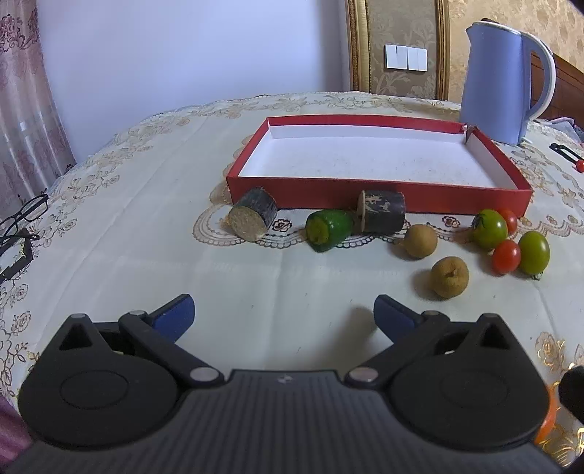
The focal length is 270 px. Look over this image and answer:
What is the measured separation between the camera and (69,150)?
35.63 inches

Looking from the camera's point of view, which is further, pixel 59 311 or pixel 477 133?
pixel 477 133

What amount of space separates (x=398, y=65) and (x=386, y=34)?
12.1cm

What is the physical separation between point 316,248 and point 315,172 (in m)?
0.119

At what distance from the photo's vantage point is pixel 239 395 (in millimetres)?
53

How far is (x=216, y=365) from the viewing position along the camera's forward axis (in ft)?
0.456

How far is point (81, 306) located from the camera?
0.174m

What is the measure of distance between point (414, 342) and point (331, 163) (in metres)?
0.267

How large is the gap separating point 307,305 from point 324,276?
0.089 ft

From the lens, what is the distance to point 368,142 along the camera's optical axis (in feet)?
1.157

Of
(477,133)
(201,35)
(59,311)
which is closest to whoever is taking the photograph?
(59,311)

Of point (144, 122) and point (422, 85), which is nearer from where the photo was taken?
point (144, 122)

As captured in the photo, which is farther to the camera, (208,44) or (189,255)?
(208,44)

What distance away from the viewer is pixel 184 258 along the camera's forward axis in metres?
0.213

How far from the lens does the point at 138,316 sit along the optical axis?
0.089 metres

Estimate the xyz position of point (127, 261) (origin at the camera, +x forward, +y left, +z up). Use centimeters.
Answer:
(21.5, 14.2, -2.8)

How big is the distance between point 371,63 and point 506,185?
0.746 metres

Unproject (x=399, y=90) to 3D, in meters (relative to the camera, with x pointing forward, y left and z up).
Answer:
(0.837, -0.414, 0.508)

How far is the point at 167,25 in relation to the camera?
2.300 ft

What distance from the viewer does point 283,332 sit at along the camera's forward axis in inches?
6.09

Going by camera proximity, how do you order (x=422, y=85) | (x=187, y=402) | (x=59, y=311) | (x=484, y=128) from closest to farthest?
(x=187, y=402)
(x=59, y=311)
(x=484, y=128)
(x=422, y=85)

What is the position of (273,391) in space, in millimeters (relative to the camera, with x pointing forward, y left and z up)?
(55, 3, -37)

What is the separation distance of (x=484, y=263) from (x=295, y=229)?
0.536ft
